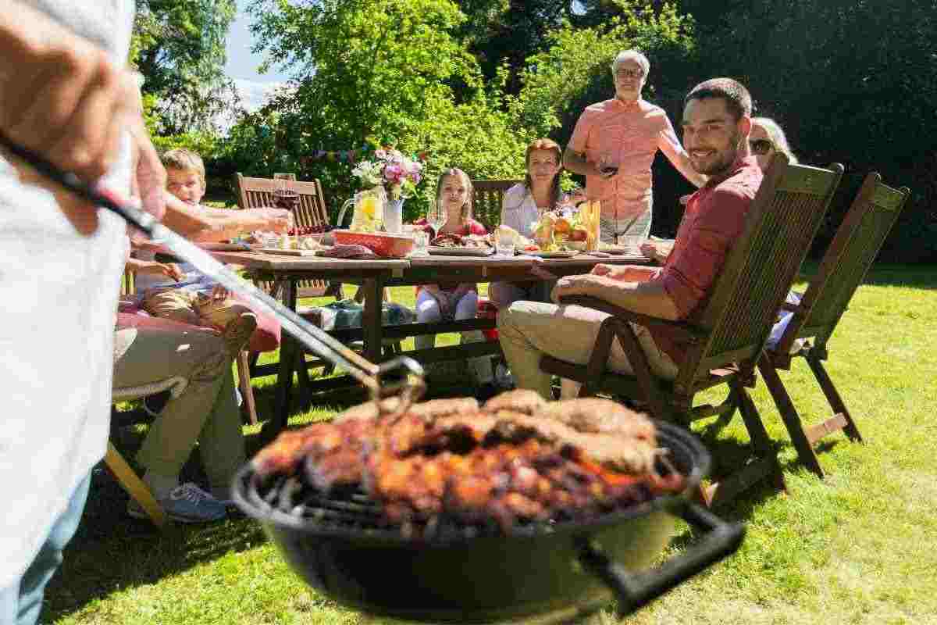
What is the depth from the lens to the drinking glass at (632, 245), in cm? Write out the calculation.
Opposite edges: (617, 238), (647, 239)
Physical size parallel to the image plane ≈ 18.4 cm
Size in pixels = √((647 − 617)² + (239 − 238)²) = 30 px
Focal length ≈ 850 px
Distance = focal length × physical size / size in pixels = 850 × 18.4 / 30 = 521.3 cm
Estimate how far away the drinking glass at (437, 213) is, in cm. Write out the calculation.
Opposite edges: (442, 199), (432, 230)
Physical size parallel to the image plane ≈ 20.0 cm
Size in pixels = √((442 − 432)² + (230 − 199)²) = 33 px
Distance = focal length × physical size / size in pixels = 850 × 20.0 / 33 = 515.2 cm
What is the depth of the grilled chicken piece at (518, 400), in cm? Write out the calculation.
Opposite edges: (487, 399), (547, 404)
Physical size parallel to the image plane ≈ 10.3 cm
Size in pixels = √((547 − 487)² + (404 − 399)²) = 60 px
Distance = focal length × physical size / size in pixels = 850 × 10.3 / 60 = 145.9 cm
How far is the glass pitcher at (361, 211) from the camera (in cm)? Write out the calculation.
Opposite edges: (338, 214), (384, 214)
Physical size parallel to the image plane ≈ 23.1 cm
Size in pixels = 384 − 338 = 46 px
Distance = focal length × physical size / size in pixels = 850 × 23.1 / 46 = 426.8 cm
